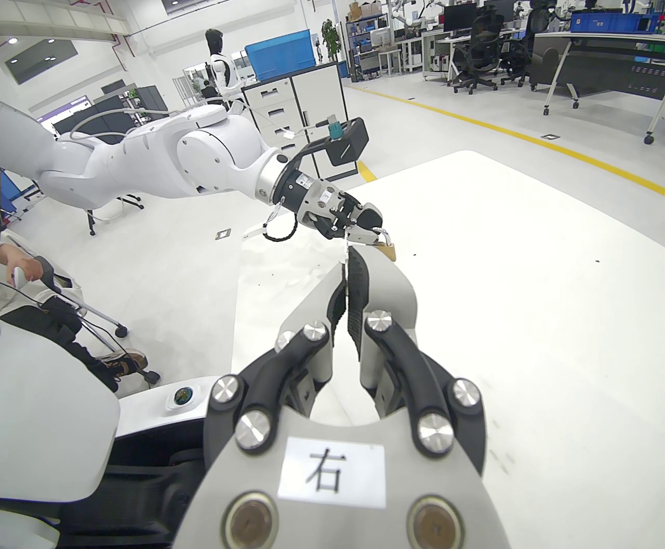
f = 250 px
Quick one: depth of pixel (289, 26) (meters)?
5.108 meters.

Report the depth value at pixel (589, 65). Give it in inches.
81.1 inches.

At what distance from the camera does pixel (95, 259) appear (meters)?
2.869 meters.

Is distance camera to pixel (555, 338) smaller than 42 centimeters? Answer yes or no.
Yes.

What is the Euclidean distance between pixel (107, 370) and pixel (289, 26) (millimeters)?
6858 millimeters.

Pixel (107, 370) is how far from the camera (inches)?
43.6 inches.

